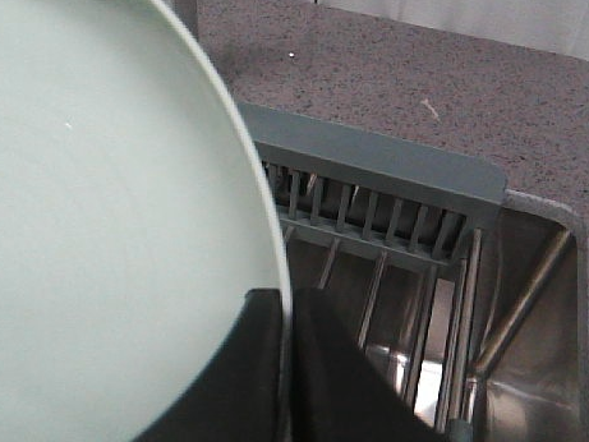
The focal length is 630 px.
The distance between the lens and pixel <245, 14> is 53.3 centimeters.
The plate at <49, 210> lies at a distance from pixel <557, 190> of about 33.9 centimeters.
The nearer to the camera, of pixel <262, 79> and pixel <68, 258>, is pixel <68, 258>.
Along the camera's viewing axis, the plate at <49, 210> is 16.0 centimeters out.
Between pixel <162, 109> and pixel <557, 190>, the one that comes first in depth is pixel <162, 109>.
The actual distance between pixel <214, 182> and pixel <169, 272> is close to 2.5 centimeters.
